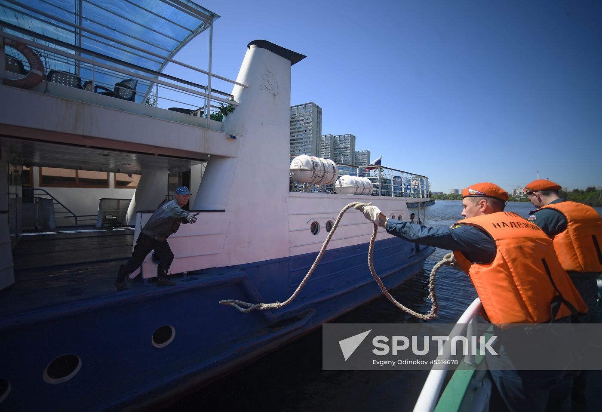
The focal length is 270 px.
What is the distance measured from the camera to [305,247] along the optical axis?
559 cm

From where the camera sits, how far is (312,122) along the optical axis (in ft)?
53.7

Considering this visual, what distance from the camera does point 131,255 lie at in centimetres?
533

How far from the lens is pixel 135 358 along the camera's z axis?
3.36 m

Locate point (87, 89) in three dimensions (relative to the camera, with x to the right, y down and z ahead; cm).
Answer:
(-403, -220, 515)

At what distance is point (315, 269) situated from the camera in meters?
5.68

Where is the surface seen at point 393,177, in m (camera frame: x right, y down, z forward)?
(3.28, -1.00, 9.71)

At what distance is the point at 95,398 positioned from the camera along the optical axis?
9.93 feet

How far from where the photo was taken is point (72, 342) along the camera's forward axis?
297 cm

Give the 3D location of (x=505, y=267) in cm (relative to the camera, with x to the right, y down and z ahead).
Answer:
(136, 41, 182)

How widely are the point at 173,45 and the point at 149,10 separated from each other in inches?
56.3

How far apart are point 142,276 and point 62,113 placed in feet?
7.49

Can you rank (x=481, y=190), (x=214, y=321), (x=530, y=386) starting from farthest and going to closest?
(x=214, y=321) → (x=481, y=190) → (x=530, y=386)

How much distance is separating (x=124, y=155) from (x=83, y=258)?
203 cm

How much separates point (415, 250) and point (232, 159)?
8.29m

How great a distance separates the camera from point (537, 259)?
70.9 inches

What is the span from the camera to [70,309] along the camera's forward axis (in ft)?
9.50

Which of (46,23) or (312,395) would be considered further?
(46,23)

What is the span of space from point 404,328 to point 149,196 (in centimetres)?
815

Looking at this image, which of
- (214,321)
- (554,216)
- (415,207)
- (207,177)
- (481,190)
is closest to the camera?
(481,190)

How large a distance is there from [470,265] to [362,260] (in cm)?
498

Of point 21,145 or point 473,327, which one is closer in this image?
point 473,327

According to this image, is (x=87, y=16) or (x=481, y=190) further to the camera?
(x=87, y=16)
